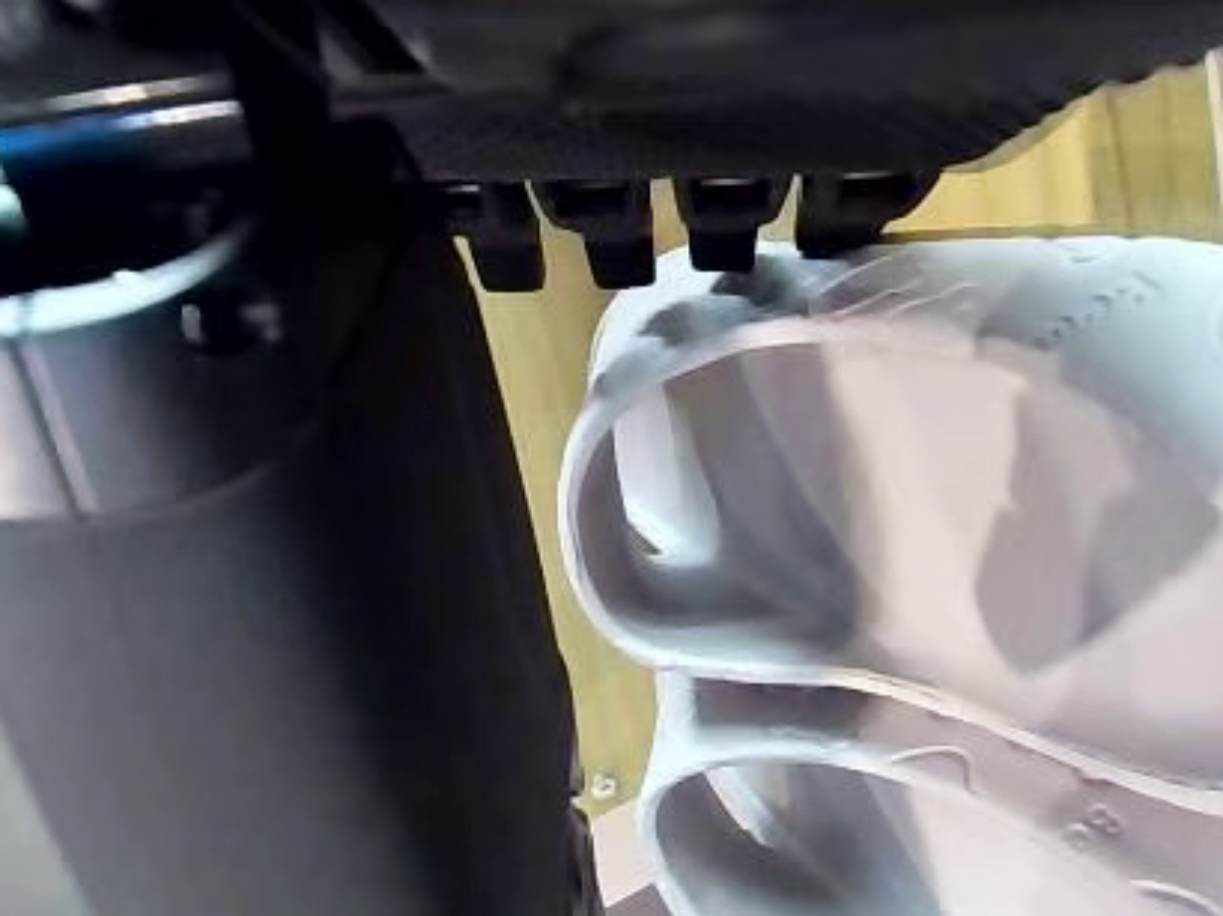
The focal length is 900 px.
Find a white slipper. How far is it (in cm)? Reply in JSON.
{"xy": [1132, 505], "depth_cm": 9.9}
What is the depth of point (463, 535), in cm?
6.0
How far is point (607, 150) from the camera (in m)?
0.07
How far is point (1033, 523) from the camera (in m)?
0.11
